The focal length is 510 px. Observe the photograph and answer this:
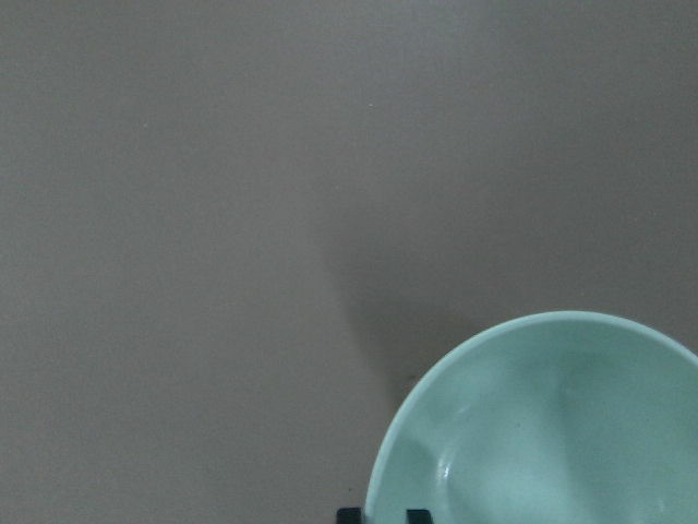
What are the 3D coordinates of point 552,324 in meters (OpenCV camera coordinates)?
(0.075, 0.022, 0.188)

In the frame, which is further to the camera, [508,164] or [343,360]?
[508,164]

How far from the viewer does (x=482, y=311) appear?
0.707ft

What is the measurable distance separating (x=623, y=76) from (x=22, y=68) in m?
0.272

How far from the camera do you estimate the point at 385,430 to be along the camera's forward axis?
0.204 metres

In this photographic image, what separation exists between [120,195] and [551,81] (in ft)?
0.655

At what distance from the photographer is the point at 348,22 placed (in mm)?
233

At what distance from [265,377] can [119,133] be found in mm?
120

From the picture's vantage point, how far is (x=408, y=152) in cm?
22.5

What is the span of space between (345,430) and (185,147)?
0.444 feet

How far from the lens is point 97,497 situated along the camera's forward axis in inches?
7.51

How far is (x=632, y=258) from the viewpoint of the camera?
22.5 centimetres

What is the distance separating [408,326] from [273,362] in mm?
57

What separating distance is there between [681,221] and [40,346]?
279 millimetres

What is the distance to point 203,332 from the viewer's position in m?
0.204

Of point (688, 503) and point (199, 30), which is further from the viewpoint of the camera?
point (199, 30)

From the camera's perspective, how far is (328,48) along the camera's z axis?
23.0 centimetres

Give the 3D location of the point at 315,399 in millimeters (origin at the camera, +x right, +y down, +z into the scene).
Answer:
(-14, 54, 204)

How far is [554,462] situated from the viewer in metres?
0.202

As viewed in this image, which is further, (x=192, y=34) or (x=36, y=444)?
(x=192, y=34)

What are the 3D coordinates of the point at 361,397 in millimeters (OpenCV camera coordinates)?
(5, 54, 205)
